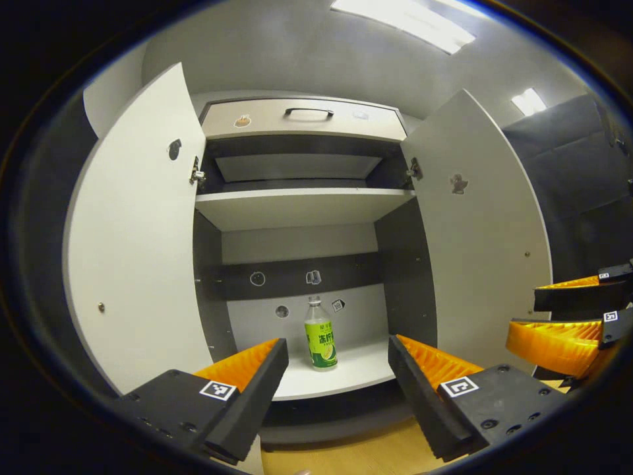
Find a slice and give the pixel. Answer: I don't see the slice anywhere in the frame.
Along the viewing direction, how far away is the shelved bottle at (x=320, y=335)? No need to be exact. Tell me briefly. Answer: The shelved bottle at (x=320, y=335) sits about 417 millimetres away.
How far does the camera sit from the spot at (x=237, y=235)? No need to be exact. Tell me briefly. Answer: Around 607 millimetres.
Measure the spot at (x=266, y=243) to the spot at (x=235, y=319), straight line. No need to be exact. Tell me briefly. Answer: Around 278 millimetres.
